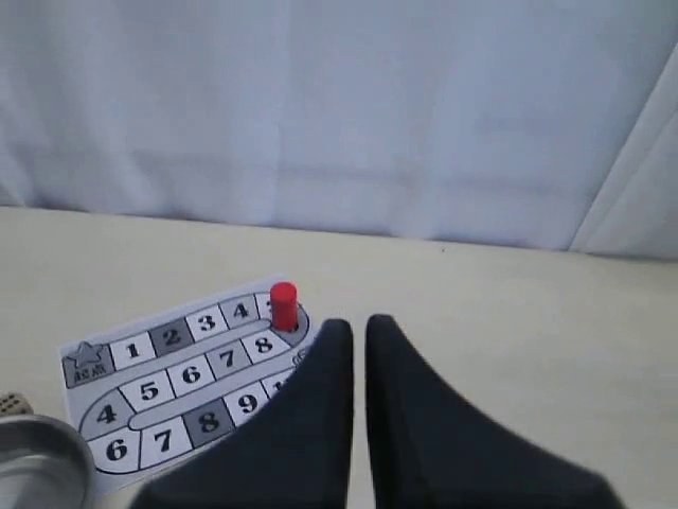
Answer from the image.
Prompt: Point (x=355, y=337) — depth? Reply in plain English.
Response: In this image, the depth of point (x=355, y=337) is roughly 673 mm.

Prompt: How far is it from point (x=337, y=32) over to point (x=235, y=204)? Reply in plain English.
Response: The segment joining point (x=337, y=32) and point (x=235, y=204) has a length of 319 mm.

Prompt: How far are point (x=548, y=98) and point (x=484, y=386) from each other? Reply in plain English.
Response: The real-world distance between point (x=548, y=98) and point (x=484, y=386) is approximately 379 mm.

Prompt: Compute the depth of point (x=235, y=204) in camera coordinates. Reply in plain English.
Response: Point (x=235, y=204) sits 838 mm from the camera.

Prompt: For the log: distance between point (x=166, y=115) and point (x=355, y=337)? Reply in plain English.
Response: In the real scene, point (x=166, y=115) and point (x=355, y=337) are separated by 411 mm, point to point.

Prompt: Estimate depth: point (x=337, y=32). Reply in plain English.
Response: Point (x=337, y=32) sits 655 mm from the camera.

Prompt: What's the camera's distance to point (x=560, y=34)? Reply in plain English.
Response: The camera sees point (x=560, y=34) at a depth of 639 mm.

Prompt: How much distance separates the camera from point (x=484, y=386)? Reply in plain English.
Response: Point (x=484, y=386) is at a depth of 623 mm.

